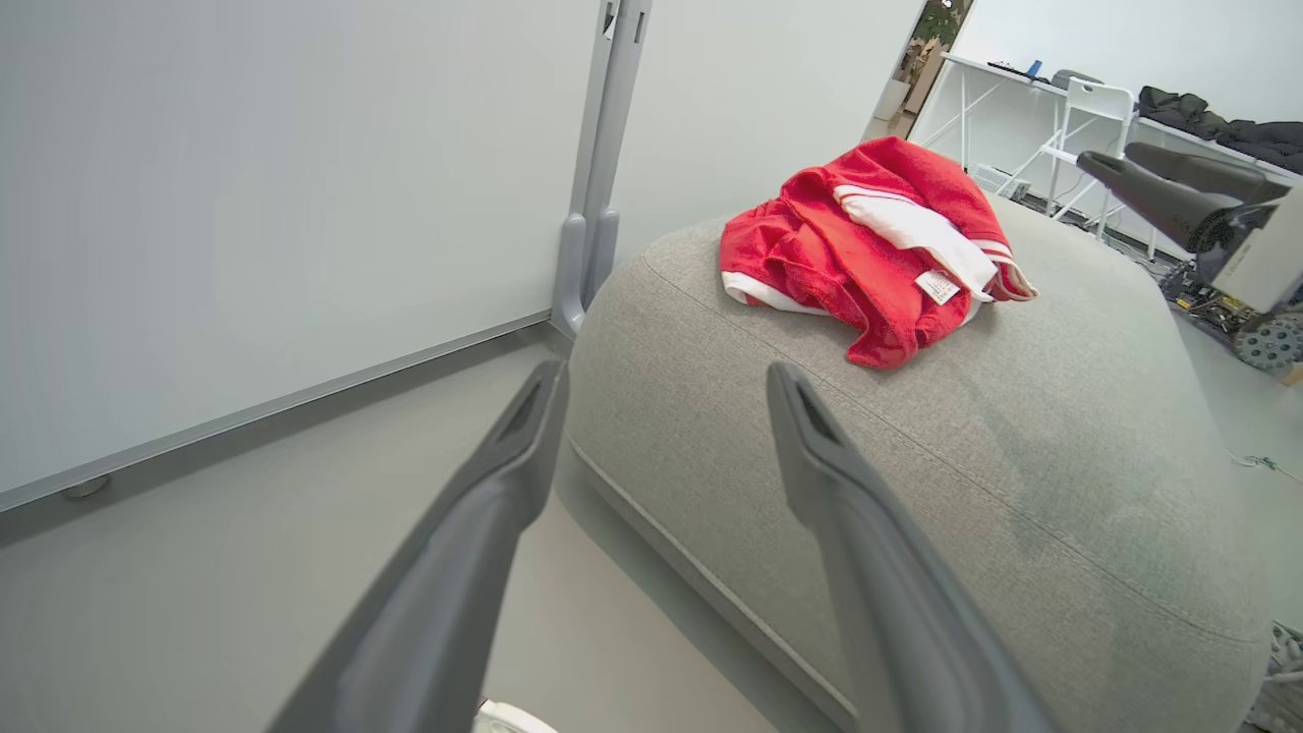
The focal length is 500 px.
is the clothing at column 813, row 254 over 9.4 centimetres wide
yes

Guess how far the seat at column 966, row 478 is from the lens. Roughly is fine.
The seat at column 966, row 478 sits about 32 centimetres away.

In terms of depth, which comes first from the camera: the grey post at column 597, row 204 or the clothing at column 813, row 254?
The clothing, it seems.

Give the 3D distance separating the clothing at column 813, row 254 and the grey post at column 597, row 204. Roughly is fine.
It comes to 44 centimetres.

